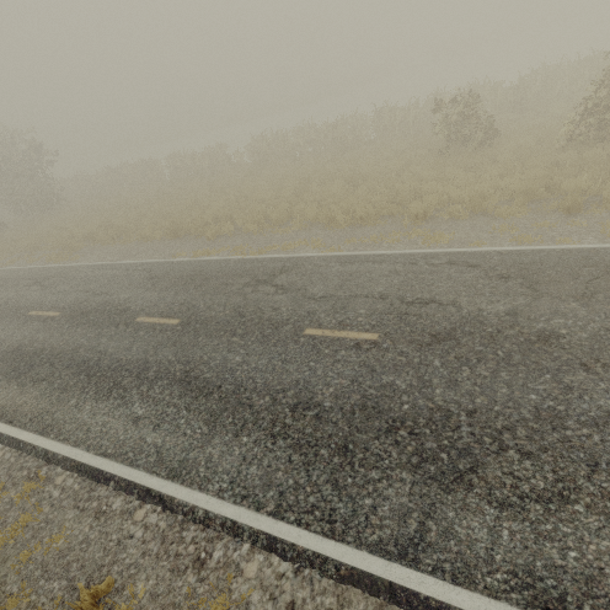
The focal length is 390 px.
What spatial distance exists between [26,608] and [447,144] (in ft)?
59.7

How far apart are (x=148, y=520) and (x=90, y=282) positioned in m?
10.7

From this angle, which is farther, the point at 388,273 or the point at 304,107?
the point at 304,107

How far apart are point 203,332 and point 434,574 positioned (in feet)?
21.0

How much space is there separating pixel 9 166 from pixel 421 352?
31.4 m

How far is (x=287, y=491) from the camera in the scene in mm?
5036

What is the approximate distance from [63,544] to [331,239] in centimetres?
971

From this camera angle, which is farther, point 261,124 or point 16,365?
point 261,124

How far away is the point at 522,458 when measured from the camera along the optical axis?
461 cm

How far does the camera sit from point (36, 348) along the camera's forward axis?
10242 mm

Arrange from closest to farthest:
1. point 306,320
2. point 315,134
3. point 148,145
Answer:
1. point 306,320
2. point 315,134
3. point 148,145

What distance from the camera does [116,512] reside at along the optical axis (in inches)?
220

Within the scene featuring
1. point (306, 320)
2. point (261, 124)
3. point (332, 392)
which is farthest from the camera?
point (261, 124)

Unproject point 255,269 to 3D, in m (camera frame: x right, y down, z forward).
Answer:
(-1.42, -0.99, 11.17)

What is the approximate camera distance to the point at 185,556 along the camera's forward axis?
189 inches

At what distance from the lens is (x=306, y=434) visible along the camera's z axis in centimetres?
569

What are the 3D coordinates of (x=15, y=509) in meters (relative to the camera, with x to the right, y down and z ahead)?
(-4.63, 3.27, 6.11)

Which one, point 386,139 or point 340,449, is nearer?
point 340,449

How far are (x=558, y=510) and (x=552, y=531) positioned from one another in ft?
0.80

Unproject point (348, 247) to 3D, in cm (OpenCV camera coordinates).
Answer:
(124, -163, 1133)

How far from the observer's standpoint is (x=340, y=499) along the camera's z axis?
4.76 meters

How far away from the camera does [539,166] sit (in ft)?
40.9
